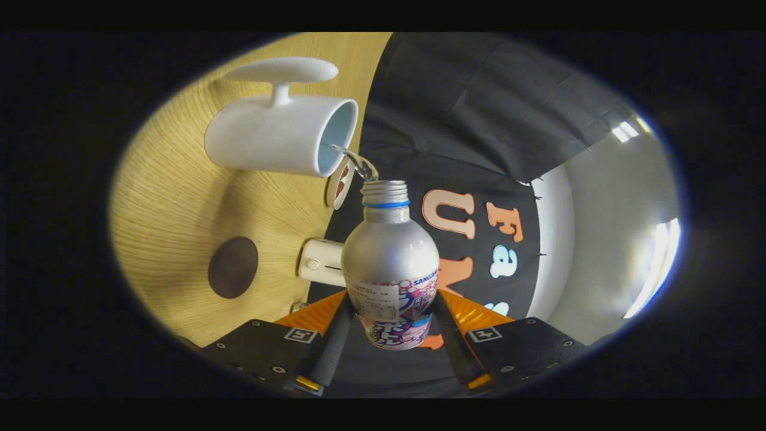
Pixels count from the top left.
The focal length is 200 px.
- If the arm swaps the places of the white mug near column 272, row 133 and the silver bottle near column 389, row 258, which way does the silver bottle near column 389, row 258 travel in the image, left or right?
- left
- If the white mug should be pushed toward the silver bottle near column 389, row 258, do the fingers go on its left or right side in the camera image?
- left
- Scanning the photo bottom row first and moving up, which gets encountered later, the white mug or the silver bottle near column 389, row 258?
- the white mug
